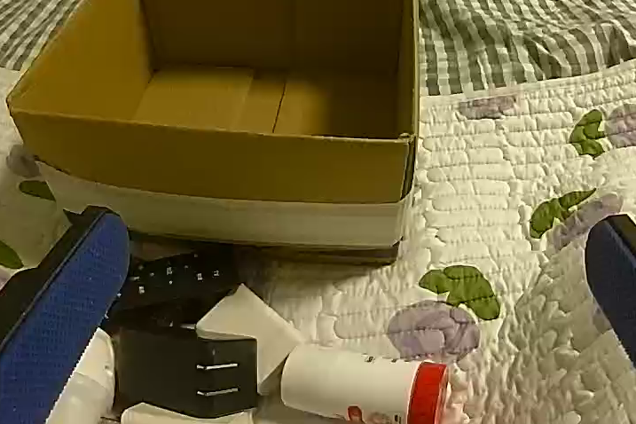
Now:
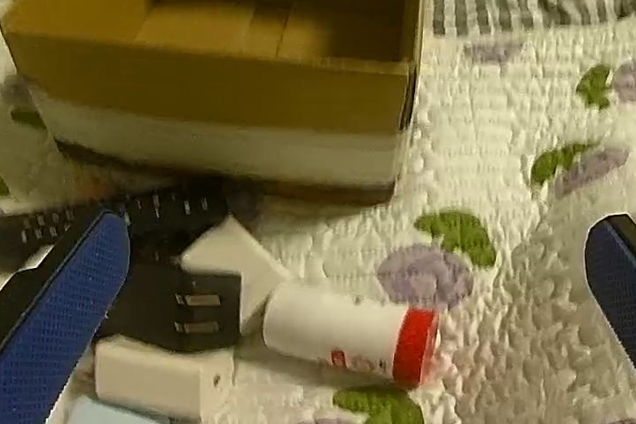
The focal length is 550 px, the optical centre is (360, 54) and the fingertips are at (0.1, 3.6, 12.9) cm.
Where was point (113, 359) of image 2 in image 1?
out of view
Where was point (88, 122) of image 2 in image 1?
[97, 197]
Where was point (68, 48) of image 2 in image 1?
[73, 126]
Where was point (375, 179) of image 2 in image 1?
[380, 242]
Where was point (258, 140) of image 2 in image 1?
[264, 210]
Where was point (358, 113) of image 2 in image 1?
[361, 182]
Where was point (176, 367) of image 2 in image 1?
out of view
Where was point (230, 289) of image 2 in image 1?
[246, 353]
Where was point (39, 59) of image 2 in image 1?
[45, 137]
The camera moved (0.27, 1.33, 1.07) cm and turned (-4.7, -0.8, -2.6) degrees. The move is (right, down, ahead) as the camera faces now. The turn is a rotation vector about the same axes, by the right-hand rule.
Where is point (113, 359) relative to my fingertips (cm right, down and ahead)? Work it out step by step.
In image 1: out of view, so can't triangulate
Estimated depth ≈ 19.5 cm
Right of the camera ≈ -10.8 cm
Down from the camera ≈ 13.3 cm
Offset = (right, down, depth) - fingertips = (-10.8, 13.3, 19.5) - (0.1, 3.6, 12.9) = (-10.9, 9.7, 6.6) cm
Between the fingers? no
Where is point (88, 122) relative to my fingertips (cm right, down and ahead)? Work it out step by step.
In image 1: (97, 197)
Lens distortion: too large to triangulate
Estimated depth ≈ 27.5 cm
Right of the camera ≈ -15.0 cm
Down from the camera ≈ 3.8 cm
Offset = (right, down, depth) - fingertips = (-15.0, 3.8, 27.5) - (0.1, 3.6, 12.9) = (-15.1, 0.2, 14.6) cm
Between the fingers? no
